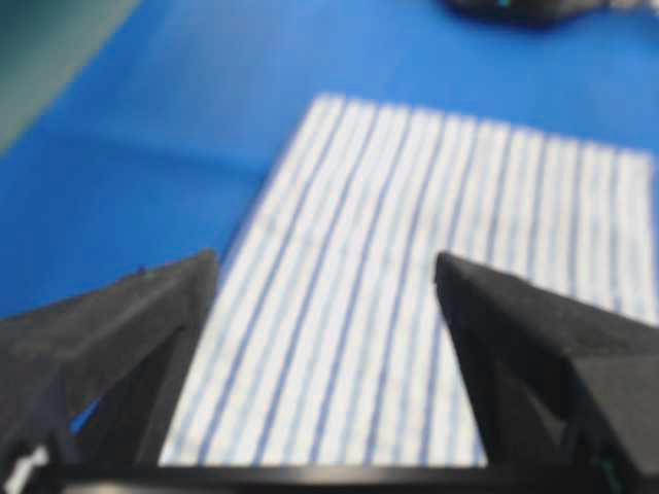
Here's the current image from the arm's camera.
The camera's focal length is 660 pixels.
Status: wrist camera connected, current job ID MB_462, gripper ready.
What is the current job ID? The current job ID is MB_462.
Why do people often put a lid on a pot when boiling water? A lid keeps heat in, so the water boils faster.
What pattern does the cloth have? It has thin blue stripes on a pale background.
How far back from the lens is the towel at pixel (412, 289)? Answer in a sentence. The towel at pixel (412, 289) has a depth from the camera of 40.8 cm.
dist the towel at pixel (412, 289) to the point at (633, 322)? Reply in plain English. Straight-line distance, the towel at pixel (412, 289) to the point at (633, 322): 30.3 cm.
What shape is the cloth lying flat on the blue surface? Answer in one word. Rectangular
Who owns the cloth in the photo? I can't tell who owns the cloth from the photo.
